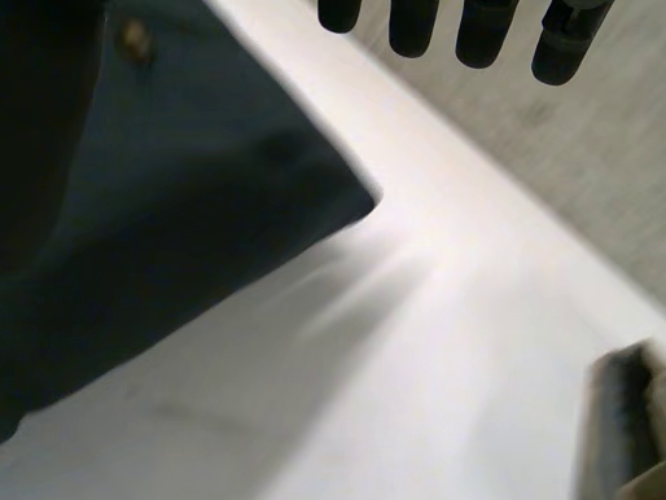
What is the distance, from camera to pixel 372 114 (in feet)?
1.574

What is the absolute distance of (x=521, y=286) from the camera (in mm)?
394

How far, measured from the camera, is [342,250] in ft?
0.967

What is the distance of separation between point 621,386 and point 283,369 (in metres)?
0.242

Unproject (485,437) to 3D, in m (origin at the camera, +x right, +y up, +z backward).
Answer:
(0.074, -0.091, -0.252)

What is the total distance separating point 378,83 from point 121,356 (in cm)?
46.9

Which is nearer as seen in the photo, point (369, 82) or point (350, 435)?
point (350, 435)

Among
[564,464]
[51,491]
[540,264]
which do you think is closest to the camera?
[51,491]

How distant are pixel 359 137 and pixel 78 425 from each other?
32.1 centimetres

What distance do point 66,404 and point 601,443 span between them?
274 millimetres

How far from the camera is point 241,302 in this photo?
0.225 metres

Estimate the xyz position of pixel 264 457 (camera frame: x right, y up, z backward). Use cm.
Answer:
(-2.4, -7.3, -18.0)

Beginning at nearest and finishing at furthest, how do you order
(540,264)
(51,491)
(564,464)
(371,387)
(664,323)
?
(51,491) < (371,387) < (564,464) < (540,264) < (664,323)

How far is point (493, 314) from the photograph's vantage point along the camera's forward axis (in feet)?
1.113

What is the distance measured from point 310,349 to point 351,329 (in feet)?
0.103

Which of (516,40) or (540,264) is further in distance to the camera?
(516,40)

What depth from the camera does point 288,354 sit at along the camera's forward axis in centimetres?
21.9

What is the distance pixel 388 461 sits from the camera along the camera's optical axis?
209 millimetres

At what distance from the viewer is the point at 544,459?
26.5 cm

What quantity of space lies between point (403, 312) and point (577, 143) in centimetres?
38.1

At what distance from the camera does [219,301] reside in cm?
21.4

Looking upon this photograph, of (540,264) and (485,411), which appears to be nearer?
(485,411)

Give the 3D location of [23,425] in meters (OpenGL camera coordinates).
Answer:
(-0.090, -0.051, -0.145)
